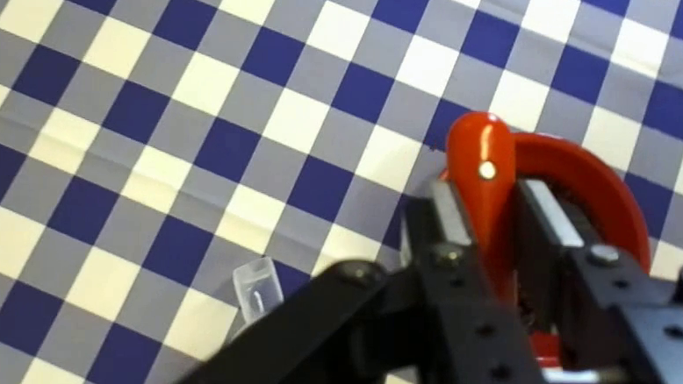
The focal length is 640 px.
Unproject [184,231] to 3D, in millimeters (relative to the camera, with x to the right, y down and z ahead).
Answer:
(-123, 30, 513)

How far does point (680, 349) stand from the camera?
0.10 metres

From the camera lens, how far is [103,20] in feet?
1.81

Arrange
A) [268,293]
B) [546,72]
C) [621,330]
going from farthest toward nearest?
[546,72] → [268,293] → [621,330]

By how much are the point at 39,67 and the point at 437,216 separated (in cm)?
49.2

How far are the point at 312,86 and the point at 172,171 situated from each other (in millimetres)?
133

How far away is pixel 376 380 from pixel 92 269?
43.3 cm

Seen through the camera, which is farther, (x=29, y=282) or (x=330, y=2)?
(x=330, y=2)

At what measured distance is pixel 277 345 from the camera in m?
0.10

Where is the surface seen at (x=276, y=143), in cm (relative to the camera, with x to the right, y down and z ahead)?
(-5.3, -4.0, 52.8)

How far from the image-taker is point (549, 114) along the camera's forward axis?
0.53 m

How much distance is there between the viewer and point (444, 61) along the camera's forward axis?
1.775ft

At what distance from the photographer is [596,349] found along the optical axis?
11.8 centimetres

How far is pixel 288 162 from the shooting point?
0.52 m

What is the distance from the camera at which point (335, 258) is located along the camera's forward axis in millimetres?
508

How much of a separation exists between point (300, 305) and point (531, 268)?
2.80 inches

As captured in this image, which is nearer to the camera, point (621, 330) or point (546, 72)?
point (621, 330)

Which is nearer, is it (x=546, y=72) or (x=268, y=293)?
(x=268, y=293)

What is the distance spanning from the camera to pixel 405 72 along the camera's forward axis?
0.54 m

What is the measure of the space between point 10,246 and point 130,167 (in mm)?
107

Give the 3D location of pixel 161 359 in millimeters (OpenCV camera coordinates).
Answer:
(-134, 124, 494)

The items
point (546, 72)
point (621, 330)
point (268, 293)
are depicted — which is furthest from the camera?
point (546, 72)

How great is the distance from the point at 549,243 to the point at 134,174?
43.7 centimetres
